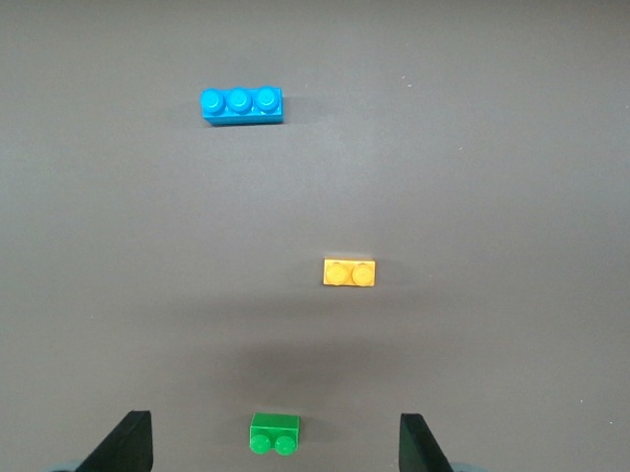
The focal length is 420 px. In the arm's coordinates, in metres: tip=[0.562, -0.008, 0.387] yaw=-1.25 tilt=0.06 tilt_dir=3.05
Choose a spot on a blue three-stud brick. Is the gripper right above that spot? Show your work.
Blue three-stud brick: at (234, 106)
Spot straight below the gripper: (304, 267)
Gap right in the image ≈ -0.077 m
Gap up in the image ≈ 0.195 m
Image right, in the arm's axes = (cos(yaw), sin(yaw)) = (cos(-1.25), sin(-1.25)) = (0.315, -0.949)
Image up, in the arm's axes = (-sin(yaw), cos(yaw)) = (0.949, 0.315)
Move = gap right * image right + gap up * image up = -0.077 * (0.315, -0.949) + 0.195 * (0.949, 0.315) = (0.161, 0.134) m
New position = tip + move = (0.562, -0.008) + (0.161, 0.134) = (0.723, 0.126) m
Length of the move = sqrt(0.161^2 + 0.134^2) = 0.209 m
Lined up (within 0.02 m)? 0.209 >= 0.02, so no
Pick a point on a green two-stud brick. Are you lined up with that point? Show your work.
Green two-stud brick: at (273, 430)
Spot straight below the gripper: (304, 267)
Gap right in the image ≈ -0.044 m
Gap up in the image ≈ -0.209 m
Image right, in the arm's axes = (cos(yaw), sin(yaw)) = (cos(-1.25), sin(-1.25)) = (0.315, -0.949)
Image up, in the arm's axes = (-sin(yaw), cos(yaw)) = (0.949, 0.315)
Move = gap right * image right + gap up * image up = -0.044 * (0.315, -0.949) + (-0.209) * (0.949, 0.315) = (-0.212, -0.024) m
New position = tip + move = (0.562, -0.008) + (-0.212, -0.024) = (0.350, -0.032) m
Length of the move = sqrt((-0.212)^2 + (-0.024)^2) = 0.213 m
Lined up (within 0.02 m)? 0.213 >= 0.02, so no
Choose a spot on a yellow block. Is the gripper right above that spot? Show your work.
Yellow block: at (340, 272)
Spot straight below the gripper: (304, 267)
Gap right in the image ≈ 0.045 m
Gap up in the image ≈ -0.001 m
Image right, in the arm's axes = (cos(yaw), sin(yaw)) = (cos(-1.25), sin(-1.25)) = (0.315, -0.949)
Image up, in the arm's axes = (-sin(yaw), cos(yaw)) = (0.949, 0.315)
Move = gap right * image right + gap up * image up = 0.045 * (0.315, -0.949) + (-0.001) * (0.949, 0.315) = (0.013, -0.043) m
New position = tip + move = (0.562, -0.008) + (0.013, -0.043) = (0.575, -0.051) m
Length of the move = sqrt(0.013^2 + (-0.043)^2) = 0.045 m
Lined up (within 0.02 m)? 0.045 >= 0.02, so no
